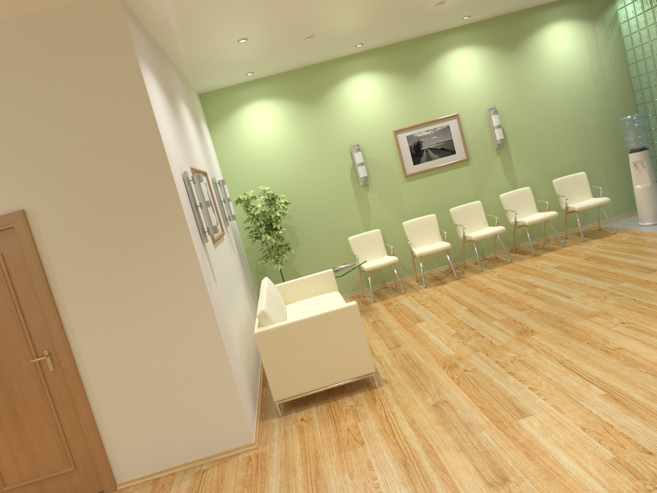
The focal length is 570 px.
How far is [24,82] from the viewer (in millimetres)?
3830

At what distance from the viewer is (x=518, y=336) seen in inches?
197

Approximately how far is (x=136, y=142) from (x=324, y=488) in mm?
2583

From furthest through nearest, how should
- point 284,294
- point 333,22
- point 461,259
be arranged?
point 461,259, point 284,294, point 333,22

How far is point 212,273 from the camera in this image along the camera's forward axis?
4.51 m

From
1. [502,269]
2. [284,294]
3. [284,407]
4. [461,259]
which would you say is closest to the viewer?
[284,407]

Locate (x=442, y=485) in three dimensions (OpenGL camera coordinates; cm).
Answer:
(63, -131, -312)

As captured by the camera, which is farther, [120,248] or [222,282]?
[222,282]

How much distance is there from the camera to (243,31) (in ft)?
18.1

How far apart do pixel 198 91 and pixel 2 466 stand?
520cm

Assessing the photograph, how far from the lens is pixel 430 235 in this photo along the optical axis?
8110mm

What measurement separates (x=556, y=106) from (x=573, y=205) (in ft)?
5.17

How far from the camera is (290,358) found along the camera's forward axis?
4621 millimetres

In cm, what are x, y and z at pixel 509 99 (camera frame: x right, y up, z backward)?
(264, 214, -830)

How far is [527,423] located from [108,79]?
3550mm

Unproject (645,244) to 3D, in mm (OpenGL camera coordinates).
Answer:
(3827, 27, -6864)

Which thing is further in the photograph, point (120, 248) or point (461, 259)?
point (461, 259)

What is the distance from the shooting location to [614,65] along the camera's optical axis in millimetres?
8402

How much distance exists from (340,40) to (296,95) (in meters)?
1.23

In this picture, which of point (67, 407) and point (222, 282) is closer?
point (67, 407)

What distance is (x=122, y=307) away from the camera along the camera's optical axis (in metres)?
4.04

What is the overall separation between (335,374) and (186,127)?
2.75 metres

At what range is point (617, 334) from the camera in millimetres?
4485
